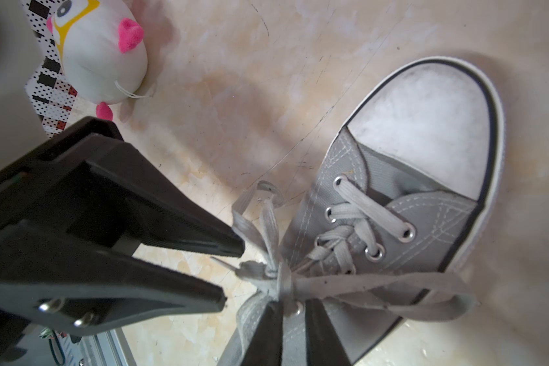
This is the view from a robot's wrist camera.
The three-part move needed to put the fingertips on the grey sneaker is 46 mm to the right, 28 mm up and 26 mm forward.
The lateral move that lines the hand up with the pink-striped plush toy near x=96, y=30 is 223 mm to the left.
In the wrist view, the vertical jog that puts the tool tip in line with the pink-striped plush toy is 130 mm up.
